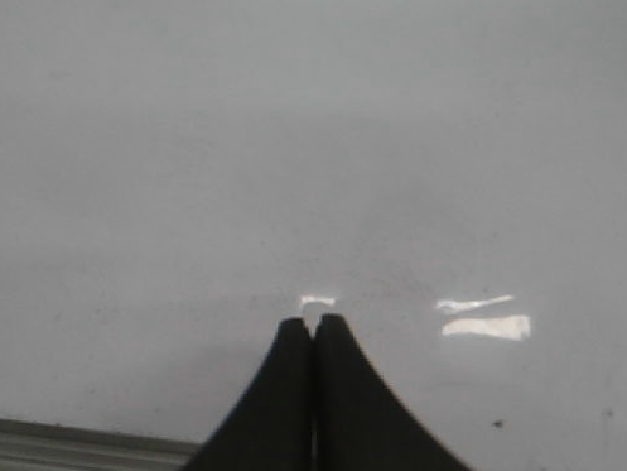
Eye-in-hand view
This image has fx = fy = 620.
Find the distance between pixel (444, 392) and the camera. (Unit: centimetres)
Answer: Pixel (444, 392) sits about 15.0 cm away.
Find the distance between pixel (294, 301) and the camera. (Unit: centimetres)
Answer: Pixel (294, 301) sits about 15.5 cm away.
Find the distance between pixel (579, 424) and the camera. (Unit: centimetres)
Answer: Pixel (579, 424) sits about 14.6 cm away.
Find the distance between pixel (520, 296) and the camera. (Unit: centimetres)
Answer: Pixel (520, 296) sits about 15.1 cm away.
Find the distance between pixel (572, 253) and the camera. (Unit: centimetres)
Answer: Pixel (572, 253) sits about 15.0 cm away.
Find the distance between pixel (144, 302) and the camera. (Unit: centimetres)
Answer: Pixel (144, 302) sits about 15.9 cm away.
